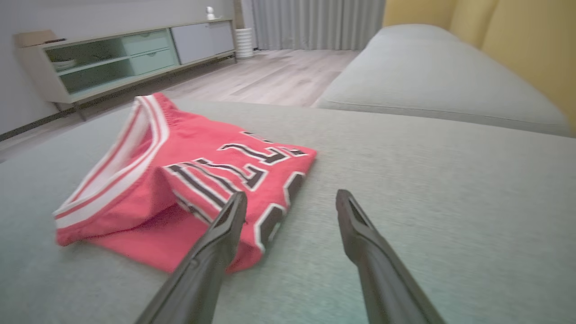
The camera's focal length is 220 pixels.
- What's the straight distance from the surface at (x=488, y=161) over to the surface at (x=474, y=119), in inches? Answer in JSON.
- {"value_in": 12.2}
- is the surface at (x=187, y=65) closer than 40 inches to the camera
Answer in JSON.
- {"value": false}
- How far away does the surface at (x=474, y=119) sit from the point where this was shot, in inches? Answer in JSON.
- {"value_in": 18.0}
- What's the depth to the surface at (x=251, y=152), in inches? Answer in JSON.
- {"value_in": 8.2}
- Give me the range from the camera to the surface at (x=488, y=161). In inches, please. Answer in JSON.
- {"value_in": 9.1}
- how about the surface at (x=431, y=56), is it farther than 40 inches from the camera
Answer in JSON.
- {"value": false}
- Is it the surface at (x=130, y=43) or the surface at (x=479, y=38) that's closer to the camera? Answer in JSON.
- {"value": "surface at (x=479, y=38)"}
